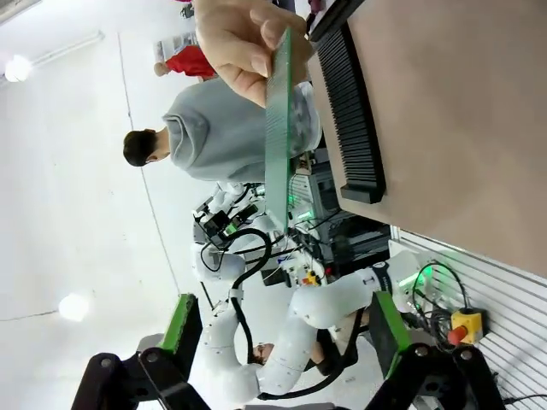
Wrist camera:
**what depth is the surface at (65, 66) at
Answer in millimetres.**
3731 millimetres

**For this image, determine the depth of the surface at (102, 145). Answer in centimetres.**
421.9 centimetres

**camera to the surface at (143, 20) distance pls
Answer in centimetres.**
397.0 centimetres

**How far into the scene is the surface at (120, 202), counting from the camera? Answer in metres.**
4.490 metres

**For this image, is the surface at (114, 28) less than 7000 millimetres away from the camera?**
Yes

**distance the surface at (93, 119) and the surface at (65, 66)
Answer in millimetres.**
1095 millimetres

